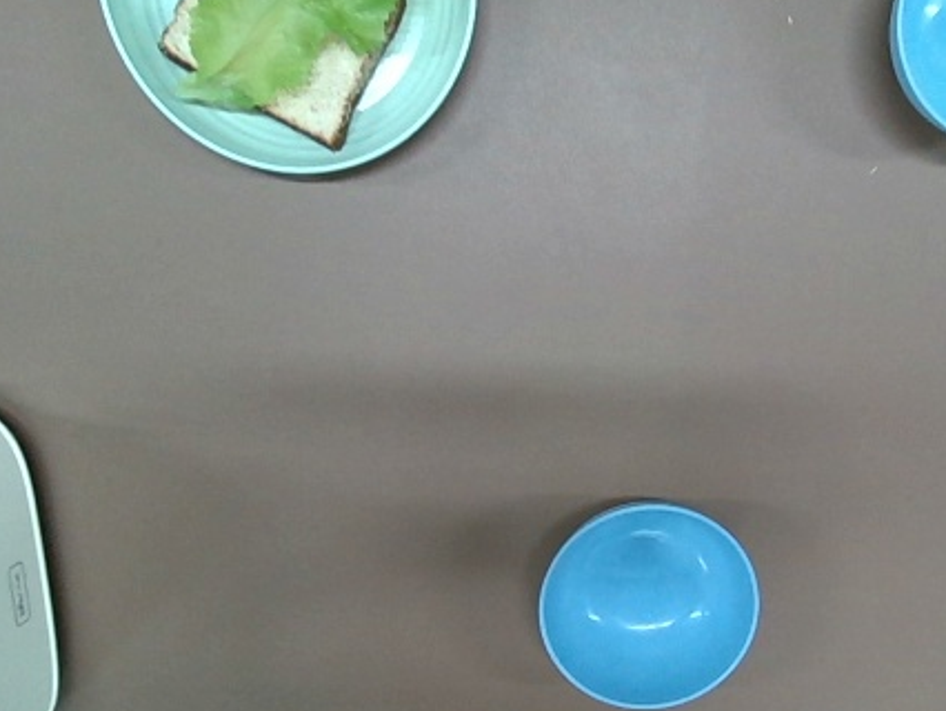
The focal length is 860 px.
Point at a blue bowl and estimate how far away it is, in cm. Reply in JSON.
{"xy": [651, 607], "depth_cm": 56.7}
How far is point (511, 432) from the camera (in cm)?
54.2
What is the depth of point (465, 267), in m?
0.515
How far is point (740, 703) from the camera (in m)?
0.600
